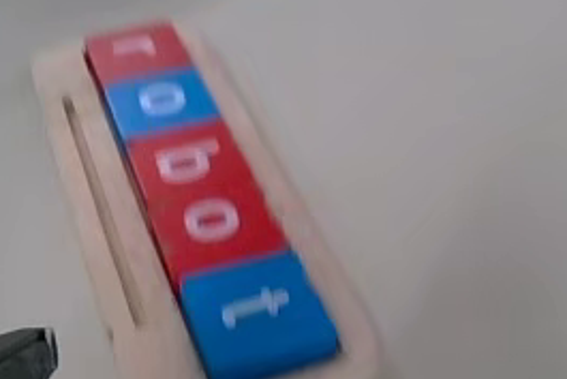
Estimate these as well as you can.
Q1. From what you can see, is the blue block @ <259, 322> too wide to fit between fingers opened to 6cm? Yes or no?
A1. no

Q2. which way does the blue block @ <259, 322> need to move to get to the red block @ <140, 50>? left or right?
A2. left

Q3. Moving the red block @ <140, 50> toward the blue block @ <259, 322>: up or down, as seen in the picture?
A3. down

